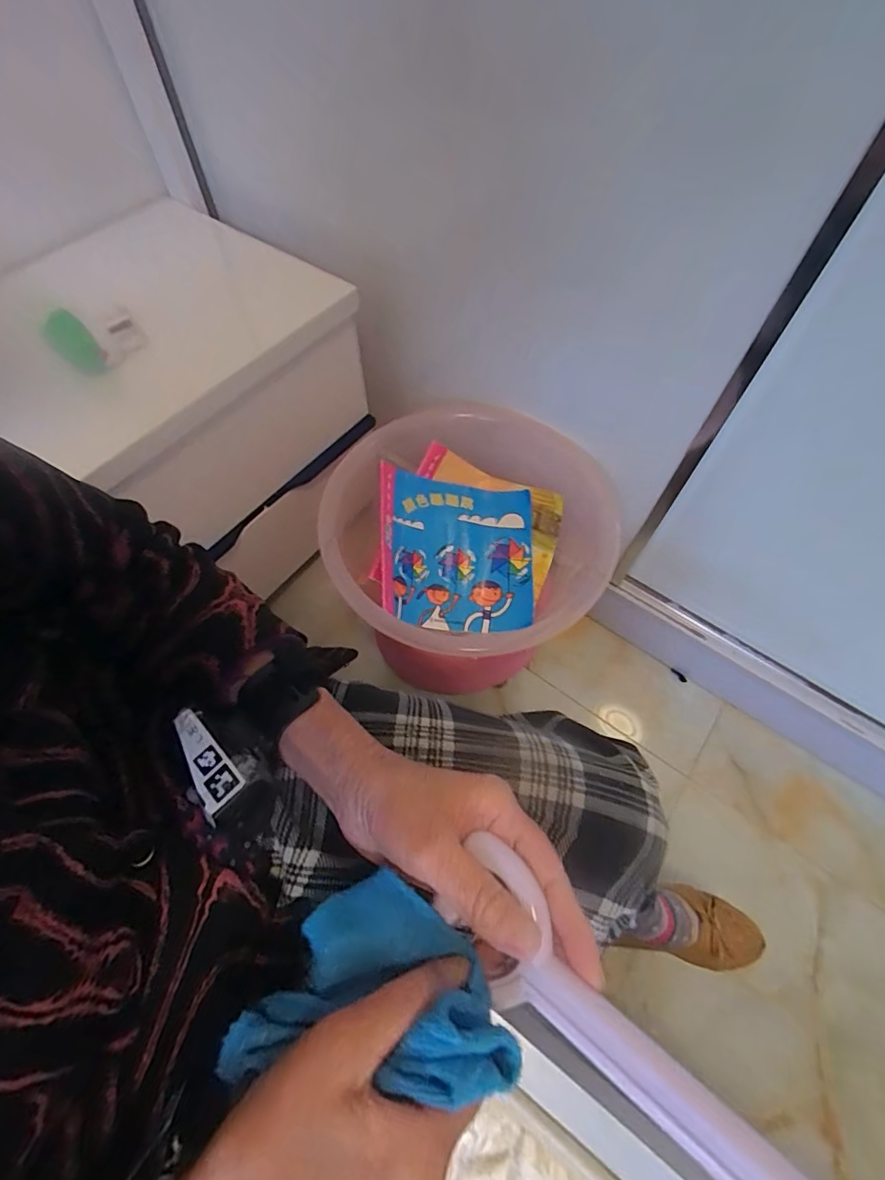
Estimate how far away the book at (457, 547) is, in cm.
69.6
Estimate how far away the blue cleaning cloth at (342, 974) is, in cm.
21.8
